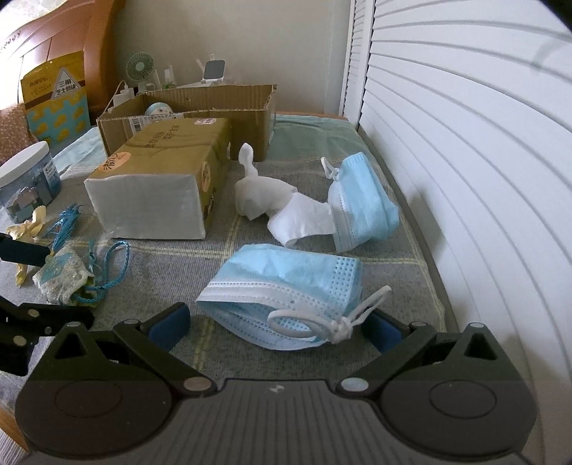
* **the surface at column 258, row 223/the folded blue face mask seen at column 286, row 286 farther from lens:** surface at column 258, row 223
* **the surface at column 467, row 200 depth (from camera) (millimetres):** 155
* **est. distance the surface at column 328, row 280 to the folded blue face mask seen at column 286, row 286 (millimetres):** 20
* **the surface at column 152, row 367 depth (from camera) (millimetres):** 60
